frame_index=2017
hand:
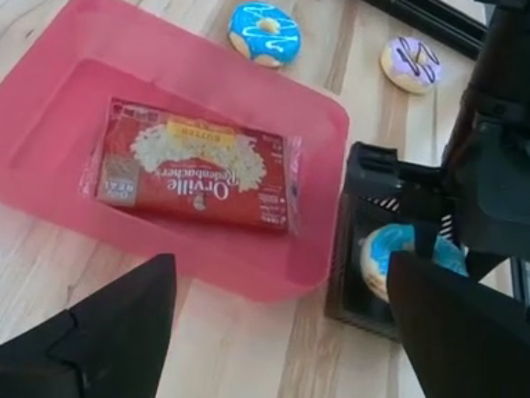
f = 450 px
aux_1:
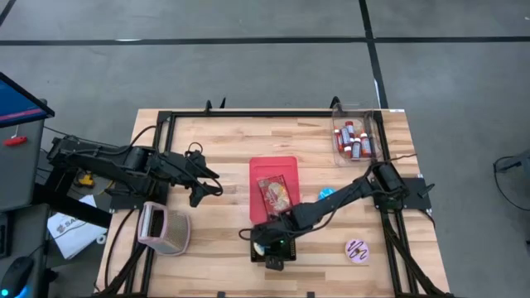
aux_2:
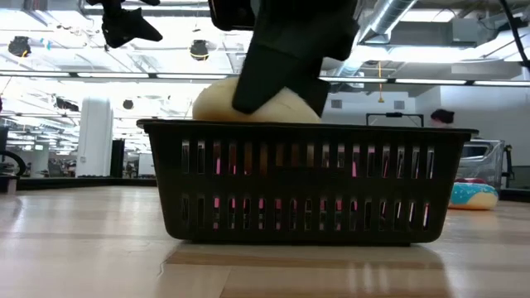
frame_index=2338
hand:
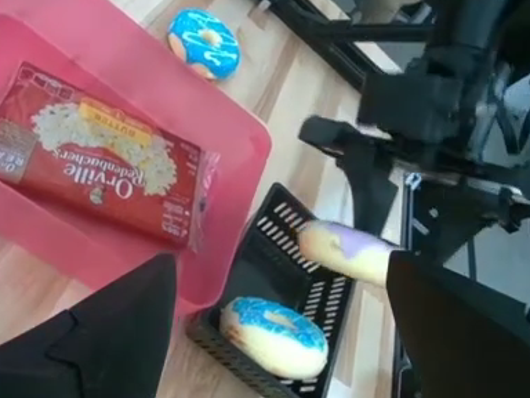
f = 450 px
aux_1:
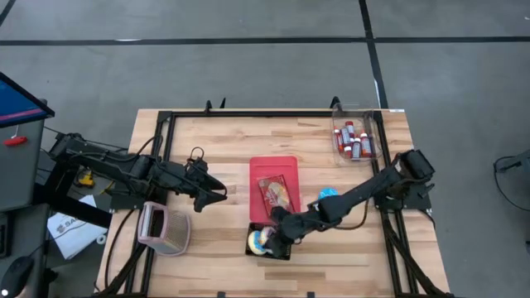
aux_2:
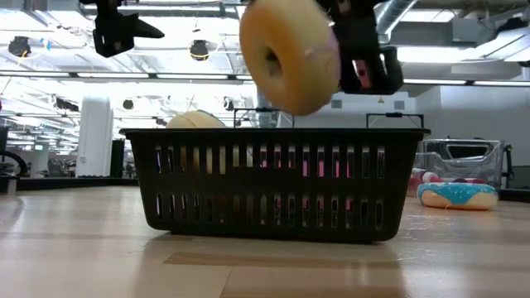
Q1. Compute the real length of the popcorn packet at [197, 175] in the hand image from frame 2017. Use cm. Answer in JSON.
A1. {"result_cm": 17.3}

